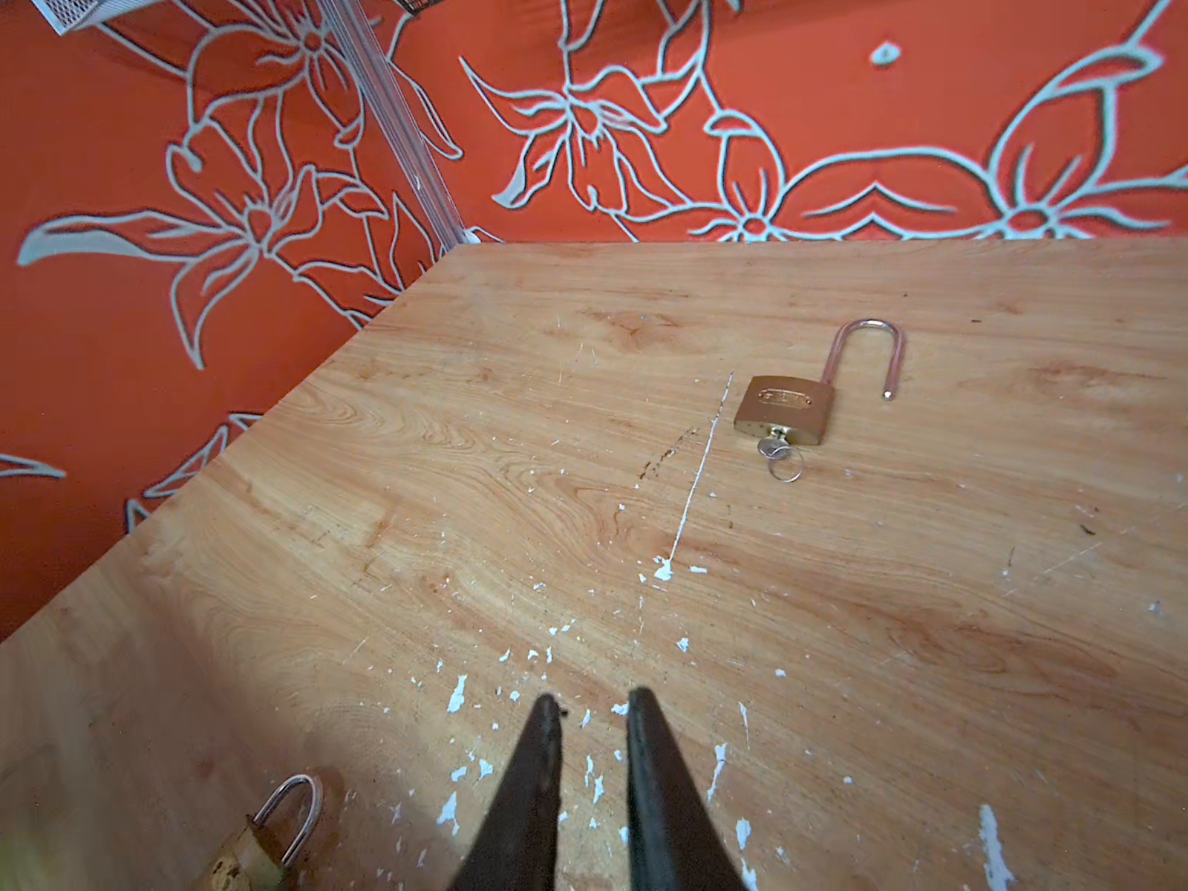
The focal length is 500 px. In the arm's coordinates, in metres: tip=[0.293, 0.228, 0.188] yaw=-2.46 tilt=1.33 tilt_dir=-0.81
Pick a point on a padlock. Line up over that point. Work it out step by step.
Padlock: pixel (786, 406)
Spot straight below the gripper: (727, 883)
Error right in the picture ~ 0.092 m
Error up in the picture ~ 0.231 m
Picture right, in the arm's axes = (cos(yaw), sin(yaw)) = (cos(-2.46), sin(-2.46)) = (-0.777, -0.630)
Picture up, in the arm's axes = (-sin(yaw), cos(yaw)) = (0.630, -0.777)
Move = error right * picture right + error up * picture up = 0.092 * (-0.777, -0.630) + 0.231 * (0.630, -0.777) = (0.074, -0.237) m
Target = tip + move = (0.293, 0.228) + (0.074, -0.237) = (0.367, -0.009) m
Length of the move = sqrt(0.074**2 + (-0.237)**2) = 0.248 m
Lined up before moving (within 0.02 m)? 0.248 >= 0.02, so no
